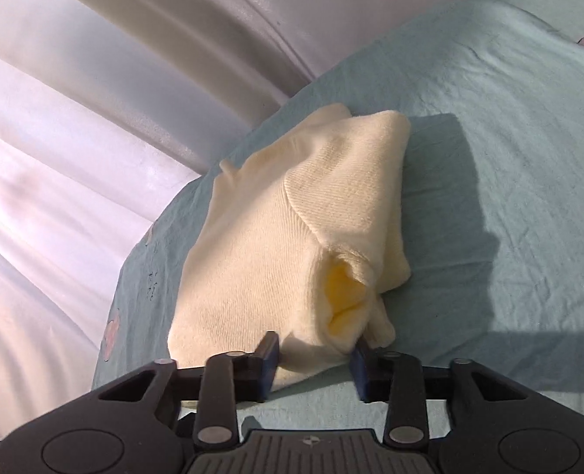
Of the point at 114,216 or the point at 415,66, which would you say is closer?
the point at 415,66

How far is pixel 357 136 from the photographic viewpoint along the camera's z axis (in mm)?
204

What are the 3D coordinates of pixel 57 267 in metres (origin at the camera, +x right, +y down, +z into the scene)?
(-0.668, 0.069, 0.749)

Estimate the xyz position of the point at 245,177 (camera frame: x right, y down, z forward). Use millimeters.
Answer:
(-50, -64, 346)

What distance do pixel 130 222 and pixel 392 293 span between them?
77.0cm

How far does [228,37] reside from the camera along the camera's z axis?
0.44 meters

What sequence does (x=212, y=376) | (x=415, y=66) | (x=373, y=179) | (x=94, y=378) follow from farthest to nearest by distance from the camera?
(x=94, y=378)
(x=415, y=66)
(x=373, y=179)
(x=212, y=376)

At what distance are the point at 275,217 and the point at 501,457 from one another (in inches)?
7.13

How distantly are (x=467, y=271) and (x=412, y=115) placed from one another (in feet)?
0.47

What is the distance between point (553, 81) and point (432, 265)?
0.506 ft

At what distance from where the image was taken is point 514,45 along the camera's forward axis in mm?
180

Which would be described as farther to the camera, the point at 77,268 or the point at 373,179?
the point at 77,268

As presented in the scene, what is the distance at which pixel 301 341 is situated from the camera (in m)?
0.14

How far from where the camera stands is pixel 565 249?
0.11 m

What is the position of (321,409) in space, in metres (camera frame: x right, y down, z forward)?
(0.016, 0.099, 0.168)

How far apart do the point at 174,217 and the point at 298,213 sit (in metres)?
0.46

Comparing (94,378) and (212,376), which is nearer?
(212,376)

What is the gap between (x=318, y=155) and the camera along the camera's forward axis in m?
0.22

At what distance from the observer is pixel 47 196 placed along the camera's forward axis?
27.13 inches

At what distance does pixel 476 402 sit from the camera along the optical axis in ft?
0.19

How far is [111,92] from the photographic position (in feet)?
1.62

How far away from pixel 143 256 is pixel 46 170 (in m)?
0.34

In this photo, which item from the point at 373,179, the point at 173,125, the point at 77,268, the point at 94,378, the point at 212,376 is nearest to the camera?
the point at 212,376
